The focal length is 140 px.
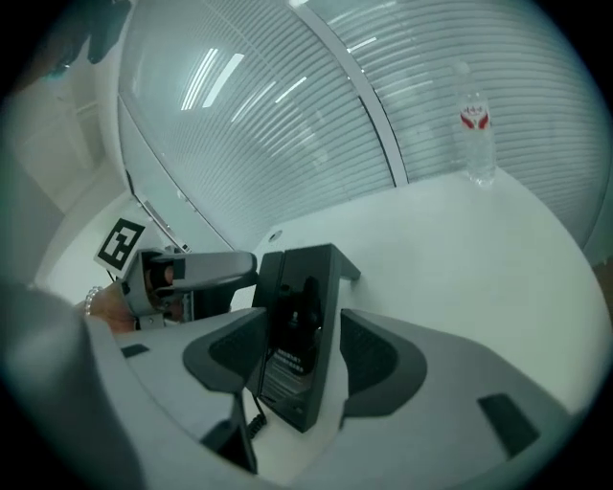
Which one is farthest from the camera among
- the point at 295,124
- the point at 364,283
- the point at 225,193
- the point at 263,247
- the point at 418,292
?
the point at 225,193

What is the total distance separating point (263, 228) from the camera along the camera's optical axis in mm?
734

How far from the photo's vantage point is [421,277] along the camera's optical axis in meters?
0.168

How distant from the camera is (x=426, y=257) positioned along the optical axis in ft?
0.594

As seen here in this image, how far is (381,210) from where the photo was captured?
1.055 feet

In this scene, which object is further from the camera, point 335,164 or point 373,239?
point 335,164

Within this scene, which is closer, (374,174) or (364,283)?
(364,283)

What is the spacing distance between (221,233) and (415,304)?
43.95 inches

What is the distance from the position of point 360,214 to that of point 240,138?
50.0cm

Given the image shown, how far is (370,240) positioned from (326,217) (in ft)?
0.646

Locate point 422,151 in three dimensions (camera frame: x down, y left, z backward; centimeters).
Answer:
(-23.4, -29.9, -27.8)

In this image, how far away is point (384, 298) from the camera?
181 millimetres

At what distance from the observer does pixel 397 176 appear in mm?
330

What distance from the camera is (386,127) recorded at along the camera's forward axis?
0.261 m

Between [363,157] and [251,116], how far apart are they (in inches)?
15.26

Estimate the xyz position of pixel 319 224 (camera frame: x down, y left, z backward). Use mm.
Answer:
(-54, -37, -435)

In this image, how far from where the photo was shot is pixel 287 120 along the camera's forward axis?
359 mm
